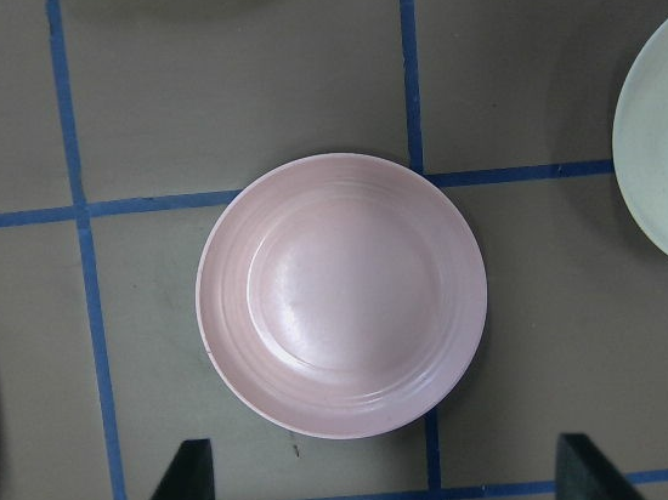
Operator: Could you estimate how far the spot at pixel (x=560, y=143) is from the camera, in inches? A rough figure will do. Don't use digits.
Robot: Sixteen inches.
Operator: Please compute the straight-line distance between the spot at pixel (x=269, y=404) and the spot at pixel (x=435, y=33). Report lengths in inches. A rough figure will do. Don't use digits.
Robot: Eleven inches.
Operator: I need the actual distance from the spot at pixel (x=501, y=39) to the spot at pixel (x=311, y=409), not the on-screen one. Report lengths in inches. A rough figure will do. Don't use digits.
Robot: Twelve inches.
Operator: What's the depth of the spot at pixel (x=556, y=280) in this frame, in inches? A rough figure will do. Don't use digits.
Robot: Sixteen inches.
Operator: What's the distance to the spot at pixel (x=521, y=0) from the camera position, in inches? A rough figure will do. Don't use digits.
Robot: Fifteen inches.
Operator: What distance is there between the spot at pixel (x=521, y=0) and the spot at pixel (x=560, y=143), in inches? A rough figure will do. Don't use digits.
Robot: Four inches.
